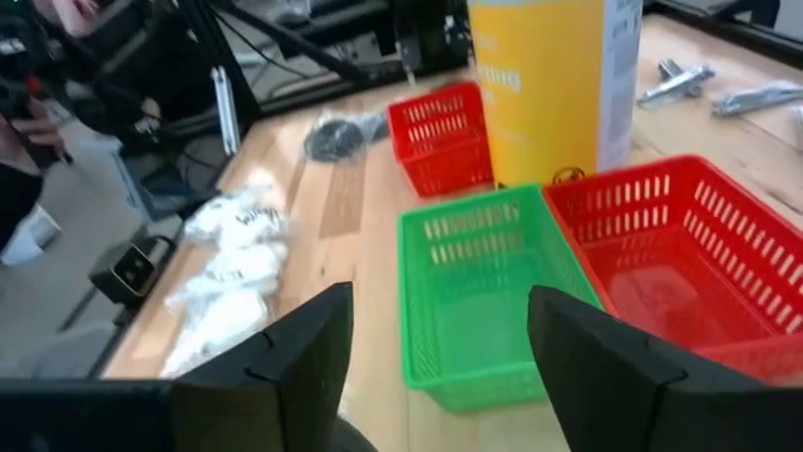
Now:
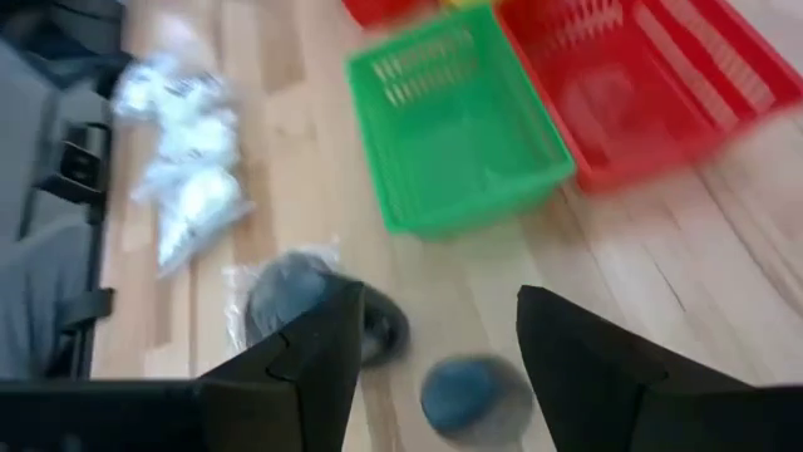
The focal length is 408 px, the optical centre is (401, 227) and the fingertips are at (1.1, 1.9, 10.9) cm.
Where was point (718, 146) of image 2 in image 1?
[787, 353]
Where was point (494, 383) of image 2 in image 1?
out of view
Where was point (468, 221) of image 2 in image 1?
[496, 393]
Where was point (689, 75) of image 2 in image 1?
[747, 282]
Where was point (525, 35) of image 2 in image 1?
[571, 219]
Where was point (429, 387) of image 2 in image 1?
out of view
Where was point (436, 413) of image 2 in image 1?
out of view
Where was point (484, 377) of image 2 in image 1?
out of view
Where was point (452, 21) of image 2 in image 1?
[501, 195]
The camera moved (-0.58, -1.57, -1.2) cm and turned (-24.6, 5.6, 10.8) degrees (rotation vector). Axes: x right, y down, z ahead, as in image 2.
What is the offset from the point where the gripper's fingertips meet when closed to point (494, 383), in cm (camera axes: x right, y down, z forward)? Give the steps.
Same point in image 1: out of view, so can't triangulate
Depth by eye ~ 15.0 cm
Right of the camera = (x - centre x) * depth / focal length = (494 - 401) * 15.0 / 408 = 3.4 cm
Down from the camera = (y - centre y) * depth / focal length = (383 - 227) * 15.0 / 408 = 5.7 cm
Offset = (right, down, depth) - fingertips = (3.4, 5.7, 15.0) - (1.1, 1.9, 10.9) = (2.3, 3.8, 4.1) cm
Would closing now pinch that exact spot? no
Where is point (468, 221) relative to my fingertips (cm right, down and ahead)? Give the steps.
Same point in image 1: (496, 393)
Lens distortion: small
Corrected for the turn = (496, 393) rotated by (24.6, -5.6, -10.8) degrees = (461, 194)
Parallax in y = 194 - 221 = -27 px
Pixels from centre = 194 - 227 = -33 px
Depth = (focal length * move down - pixels from centre * move ahead) / parallax = (408 * (-1.57) - (-33) * (-1.2)) / (-27) = (-640.56 - 39.6) / (-27) = -680.16 / (-27) = 25.2 cm
Right of the camera = (x - centre x) * depth / focal length = (468 - 401) * 25.2 / 408 = 4.1 cm
Down from the camera = (y - centre y) * depth / focal length = (221 - 227) * 25.2 / 408 = -0.4 cm
Offset = (right, down, depth) - fingertips = (4.1, -0.4, 25.2) - (1.1, 1.9, 10.9) = (3.0, -2.3, 14.3) cm
Would closing now pinch that exact spot? no
